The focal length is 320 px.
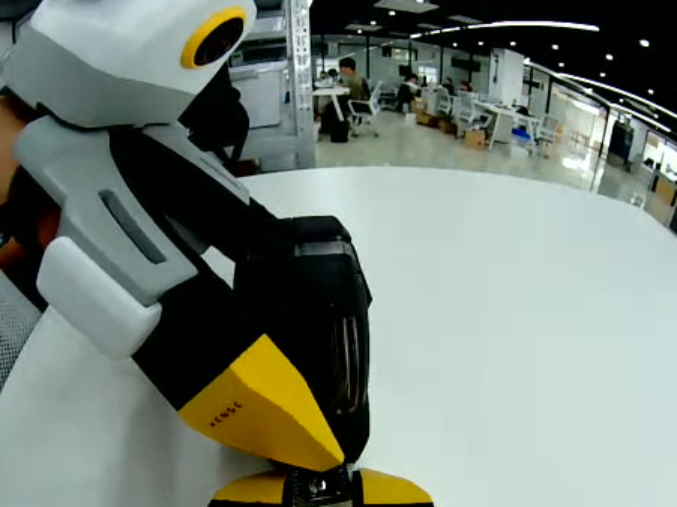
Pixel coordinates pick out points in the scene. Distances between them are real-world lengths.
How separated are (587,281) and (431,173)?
11.06 inches

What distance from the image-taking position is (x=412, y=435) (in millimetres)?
126

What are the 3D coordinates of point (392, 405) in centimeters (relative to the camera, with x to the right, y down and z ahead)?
(2.7, 7.3, 14.0)

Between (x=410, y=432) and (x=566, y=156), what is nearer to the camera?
(x=410, y=432)

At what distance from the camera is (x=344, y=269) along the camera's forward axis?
107 mm

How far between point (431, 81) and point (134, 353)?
6433 millimetres

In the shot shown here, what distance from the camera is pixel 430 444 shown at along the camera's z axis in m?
0.122

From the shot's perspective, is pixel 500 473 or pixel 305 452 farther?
pixel 500 473

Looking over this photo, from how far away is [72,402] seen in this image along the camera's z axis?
5.01 inches

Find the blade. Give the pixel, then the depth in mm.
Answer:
(323, 488), 97 mm

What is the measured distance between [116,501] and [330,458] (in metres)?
0.112

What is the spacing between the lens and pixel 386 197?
0.365 metres

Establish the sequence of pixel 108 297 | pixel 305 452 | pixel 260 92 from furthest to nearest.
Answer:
pixel 260 92 → pixel 305 452 → pixel 108 297

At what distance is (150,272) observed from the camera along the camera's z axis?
6.7 cm

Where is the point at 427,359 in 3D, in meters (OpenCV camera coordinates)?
(0.050, 0.058, 0.165)

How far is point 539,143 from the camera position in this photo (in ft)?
13.232

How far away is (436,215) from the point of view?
0.327m

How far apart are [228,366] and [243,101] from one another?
1086 millimetres
